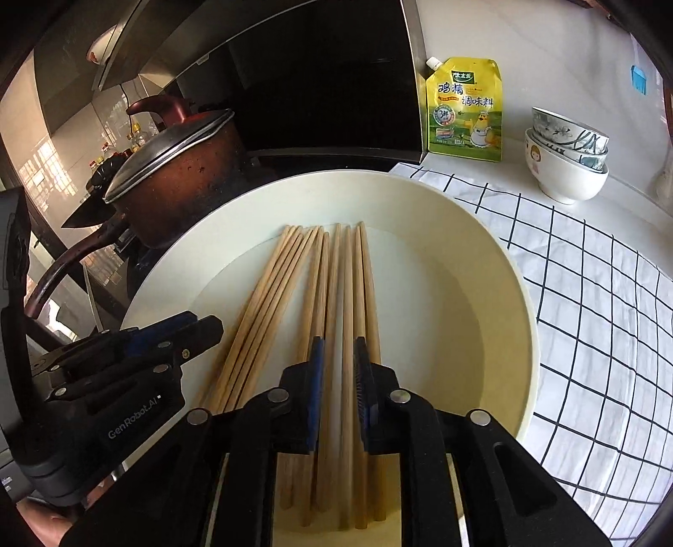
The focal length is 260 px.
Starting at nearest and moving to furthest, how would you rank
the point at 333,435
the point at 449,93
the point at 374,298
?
the point at 333,435 < the point at 374,298 < the point at 449,93

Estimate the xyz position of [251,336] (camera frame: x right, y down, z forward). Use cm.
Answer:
(-6.6, 3.8, 18.6)

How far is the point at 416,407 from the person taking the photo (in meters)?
0.07

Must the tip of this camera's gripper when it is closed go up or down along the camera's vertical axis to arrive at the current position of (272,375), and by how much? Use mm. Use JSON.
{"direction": "down", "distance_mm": 25}

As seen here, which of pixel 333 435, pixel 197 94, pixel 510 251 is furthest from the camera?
pixel 197 94

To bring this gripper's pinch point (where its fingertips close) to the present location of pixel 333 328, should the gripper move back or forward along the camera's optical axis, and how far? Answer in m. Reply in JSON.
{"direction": "forward", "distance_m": 0.050}

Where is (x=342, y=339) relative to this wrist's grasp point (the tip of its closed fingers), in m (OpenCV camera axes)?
(0.002, -0.001, 0.043)

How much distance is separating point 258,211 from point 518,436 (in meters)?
0.26

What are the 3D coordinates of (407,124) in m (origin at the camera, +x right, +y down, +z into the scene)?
(0.103, -0.242, 0.321)

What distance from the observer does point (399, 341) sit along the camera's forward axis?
16.6 cm

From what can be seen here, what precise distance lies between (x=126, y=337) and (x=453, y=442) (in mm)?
167

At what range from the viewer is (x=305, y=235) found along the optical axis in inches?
9.63

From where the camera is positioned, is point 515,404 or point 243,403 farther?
point 243,403

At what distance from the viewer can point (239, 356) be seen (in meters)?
0.18

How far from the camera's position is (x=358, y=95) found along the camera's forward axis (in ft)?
1.04

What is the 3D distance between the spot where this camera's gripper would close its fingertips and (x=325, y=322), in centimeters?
5.7

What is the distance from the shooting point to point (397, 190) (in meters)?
0.19

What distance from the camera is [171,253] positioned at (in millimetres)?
204

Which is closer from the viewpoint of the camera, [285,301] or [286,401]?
[286,401]

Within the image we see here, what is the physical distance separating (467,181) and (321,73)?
27.8 cm

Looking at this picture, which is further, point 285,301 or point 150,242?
point 150,242

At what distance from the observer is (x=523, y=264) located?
0.666ft

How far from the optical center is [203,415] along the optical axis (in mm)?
65

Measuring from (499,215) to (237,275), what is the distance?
28.8 centimetres

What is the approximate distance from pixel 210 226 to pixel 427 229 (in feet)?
0.64

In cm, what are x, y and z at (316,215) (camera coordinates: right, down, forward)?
(-2.1, -7.0, 24.4)

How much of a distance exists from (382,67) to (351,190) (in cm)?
23.1
